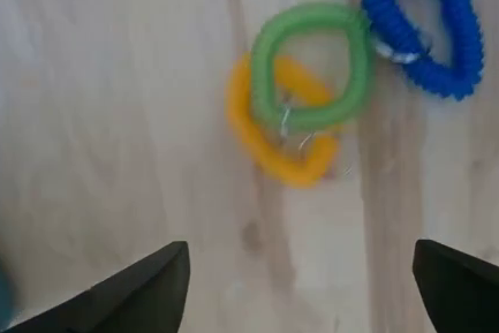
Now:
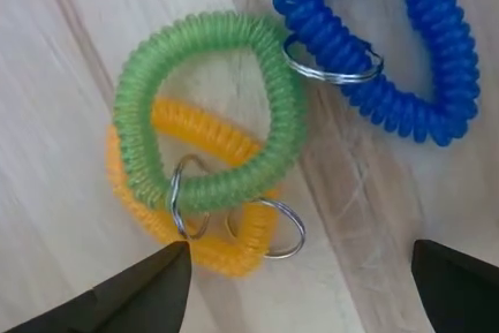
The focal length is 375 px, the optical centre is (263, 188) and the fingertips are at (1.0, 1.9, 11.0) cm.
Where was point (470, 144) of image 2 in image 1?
[468, 103]
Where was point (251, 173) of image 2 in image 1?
[332, 110]
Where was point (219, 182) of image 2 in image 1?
[312, 113]
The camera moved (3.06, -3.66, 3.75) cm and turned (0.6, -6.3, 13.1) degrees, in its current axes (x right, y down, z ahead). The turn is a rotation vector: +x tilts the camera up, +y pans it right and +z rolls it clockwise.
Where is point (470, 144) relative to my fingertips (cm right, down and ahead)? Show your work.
Match in image 1: (468, 103)
Lens distortion: small
Without the rotation = (468, 103) rotated by (-0.6, 6.3, -13.1) degrees = (497, 50)
Parallax in y = 50 - 144 = -94 px
Pixels from centre = 50 - 188 = -138 px
Depth = (focal length * move down - pixels from centre * move ahead) / parallax = (375 * (-3.66) - (-138) * 3.75) / (-94) = (-1372.5 - (-517.5)) / (-94) = -855 / (-94) = 9.1 cm
Right of the camera = (x - centre x) * depth / focal length = (470 - 263) * 9.1 / 375 = 5.0 cm
Down from the camera = (y - centre y) * depth / focal length = (144 - 188) * 9.1 / 375 = -1.1 cm
From the fingertips = (right, down, depth) - fingertips = (5.0, -1.1, 9.1) - (1.0, 1.9, 11.0) = (4.0, -3.0, -1.9) cm
Between the fingers? no
